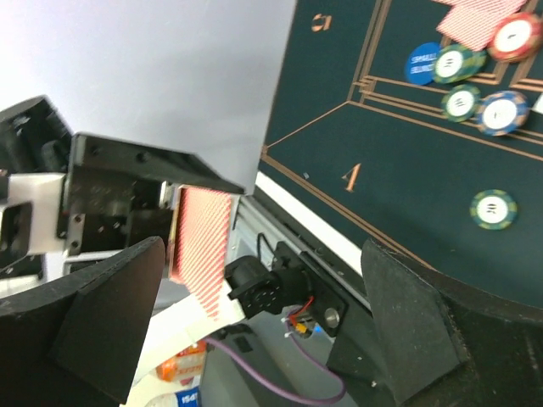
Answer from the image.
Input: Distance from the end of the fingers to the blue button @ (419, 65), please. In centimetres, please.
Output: Around 35.9 cm, I'd say.
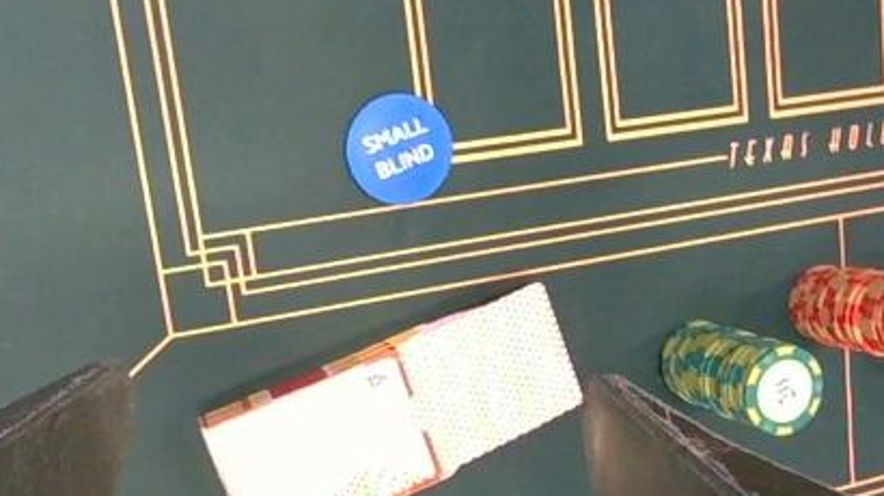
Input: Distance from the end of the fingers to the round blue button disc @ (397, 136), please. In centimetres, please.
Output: Around 24.2 cm, I'd say.
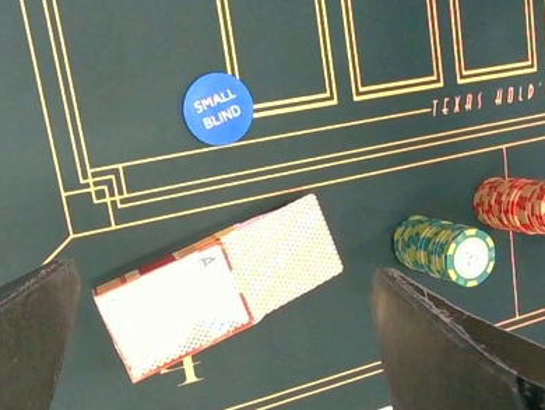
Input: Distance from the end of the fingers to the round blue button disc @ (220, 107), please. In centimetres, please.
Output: Around 24.1 cm, I'd say.
